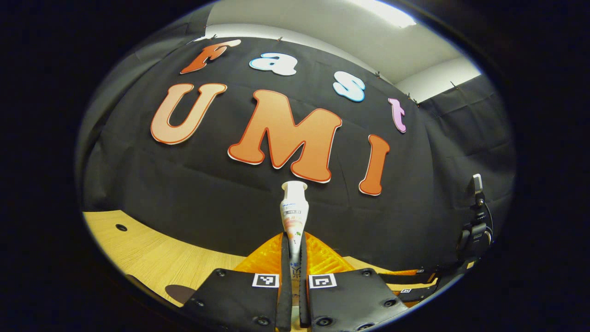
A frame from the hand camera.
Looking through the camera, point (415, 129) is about 73 cm away.
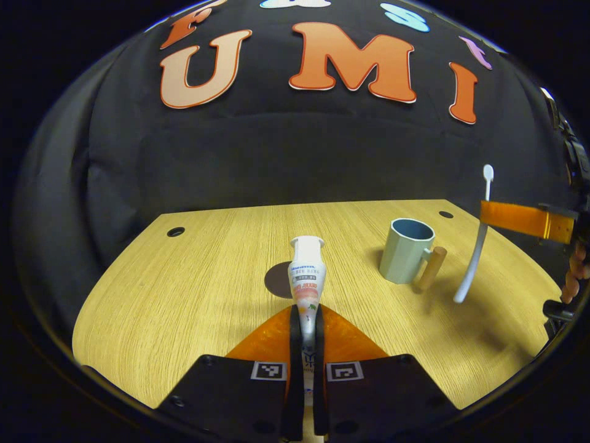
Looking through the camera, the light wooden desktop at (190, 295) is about 29 cm away.
